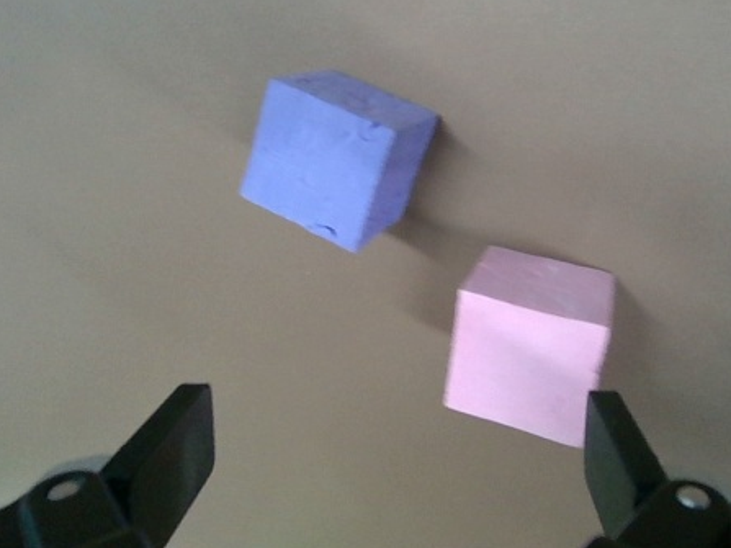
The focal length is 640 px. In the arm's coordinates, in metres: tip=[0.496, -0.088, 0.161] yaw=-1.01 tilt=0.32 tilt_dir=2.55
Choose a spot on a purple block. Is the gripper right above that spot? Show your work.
Purple block: at (339, 144)
Spot straight below the gripper: (515, 237)
Gap right in the image: about -0.066 m
Gap up in the image: about 0.055 m
Image right, in the arm's axes = (cos(yaw), sin(yaw)) = (cos(-1.01), sin(-1.01)) = (0.532, -0.847)
Image up, in the arm's axes = (-sin(yaw), cos(yaw)) = (0.847, 0.532)
Move = gap right * image right + gap up * image up = -0.066 * (0.532, -0.847) + 0.055 * (0.847, 0.532) = (0.011, 0.085) m
Target = tip + move = (0.496, -0.088) + (0.011, 0.085) = (0.507, -0.003) m
Length of the move = sqrt(0.011^2 + 0.085^2) = 0.086 m
Lined up (within 0.02 m)? 0.086 >= 0.02, so no
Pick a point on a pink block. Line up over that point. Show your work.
Pink block: at (535, 316)
Spot straight below the gripper: (515, 237)
Gap right in the image: about 0.019 m
Gap up in the image: about -0.015 m
Image right, in the arm's axes = (cos(yaw), sin(yaw)) = (cos(-1.01), sin(-1.01)) = (0.532, -0.847)
Image up, in the arm's axes = (-sin(yaw), cos(yaw)) = (0.847, 0.532)
Move = gap right * image right + gap up * image up = 0.019 * (0.532, -0.847) + (-0.015) * (0.847, 0.532) = (-0.003, -0.024) m
Target = tip + move = (0.496, -0.088) + (-0.003, -0.024) = (0.493, -0.112) m
Length of the move = sqrt((-0.003)^2 + (-0.024)^2) = 0.024 m
Lined up to begin with (within 0.02 m)? 0.024 >= 0.02, so no
